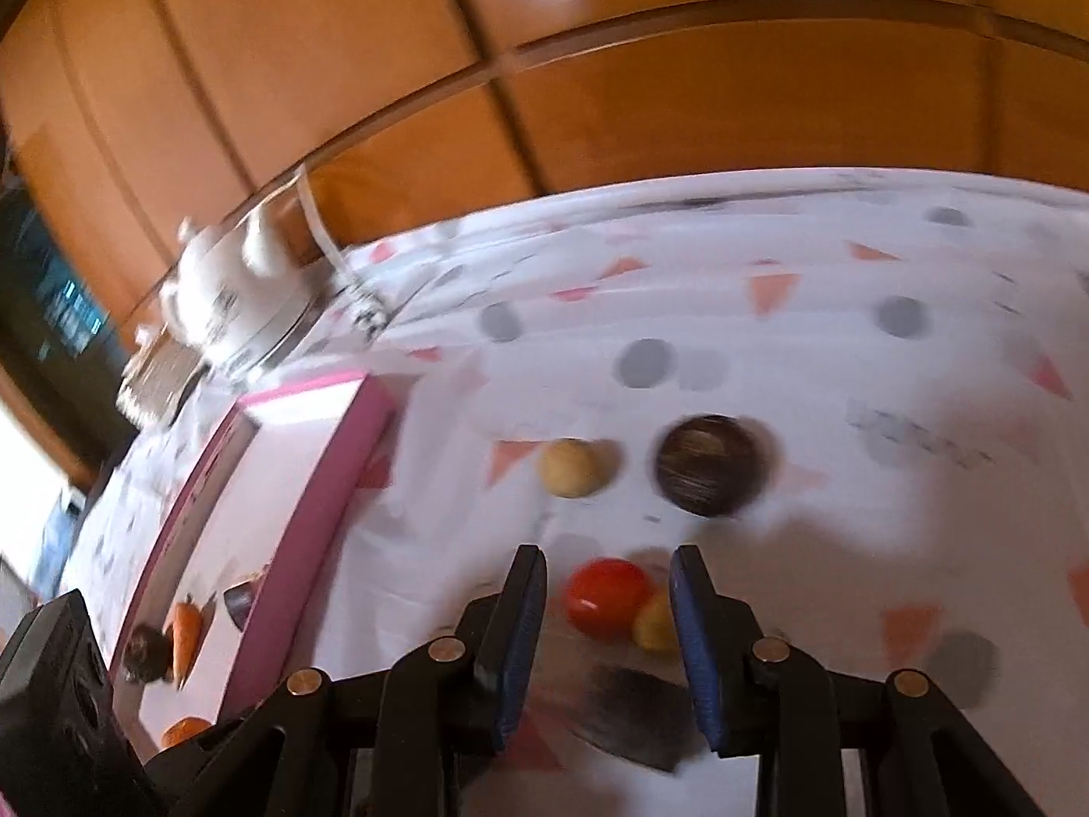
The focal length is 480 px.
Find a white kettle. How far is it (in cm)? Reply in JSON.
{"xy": [237, 295], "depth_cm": 35.7}
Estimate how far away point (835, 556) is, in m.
0.156
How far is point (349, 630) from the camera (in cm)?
18.2
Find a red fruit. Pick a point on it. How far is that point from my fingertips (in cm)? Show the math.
Where the fingertips would meet: at (610, 562), depth: about 12.9 cm
Red fruit: at (606, 591), depth: about 15.3 cm
Forward = object depth - fingertip depth = 15.3 - 12.9 = 2.4 cm
Right of the fingertips: about -0.1 cm
Down from the fingertips: about 1.7 cm
Straight-line distance = sqrt(forward^2 + right^2 + down^2) = sqrt(2.4^2 + (-0.1)^2 + 1.7^2) = 2.9 cm
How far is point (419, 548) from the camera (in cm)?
20.6
